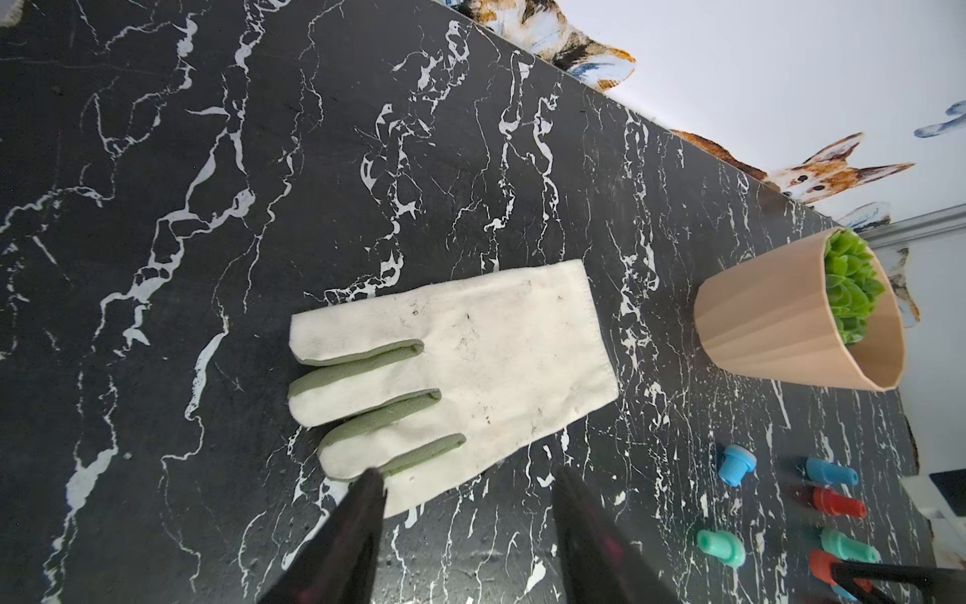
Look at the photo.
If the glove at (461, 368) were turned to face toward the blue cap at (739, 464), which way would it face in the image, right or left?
right
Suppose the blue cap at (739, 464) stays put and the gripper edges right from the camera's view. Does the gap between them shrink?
yes
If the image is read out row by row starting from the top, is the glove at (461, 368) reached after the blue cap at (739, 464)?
no
